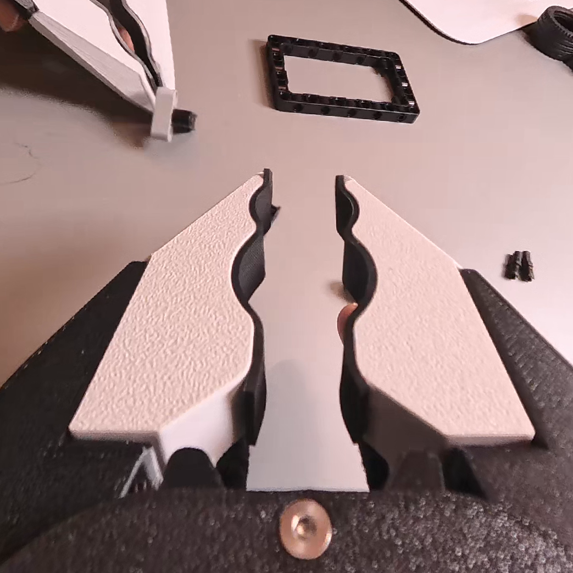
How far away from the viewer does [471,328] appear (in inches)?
3.17

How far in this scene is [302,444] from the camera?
6.67 inches

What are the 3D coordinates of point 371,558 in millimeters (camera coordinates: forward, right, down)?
(52, 9, 28)

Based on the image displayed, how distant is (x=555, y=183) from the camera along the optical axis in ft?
0.855

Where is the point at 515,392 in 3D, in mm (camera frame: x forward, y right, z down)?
(70, 36, 15)

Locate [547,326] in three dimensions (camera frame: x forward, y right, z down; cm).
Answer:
(21.6, 12.9, 1.7)

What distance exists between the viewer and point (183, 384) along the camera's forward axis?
0.243ft

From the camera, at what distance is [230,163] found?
211 mm

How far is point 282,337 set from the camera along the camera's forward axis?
0.600 feet

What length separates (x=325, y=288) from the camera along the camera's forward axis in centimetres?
19.6

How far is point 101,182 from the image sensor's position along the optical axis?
19.1cm

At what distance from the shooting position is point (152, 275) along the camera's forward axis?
94mm
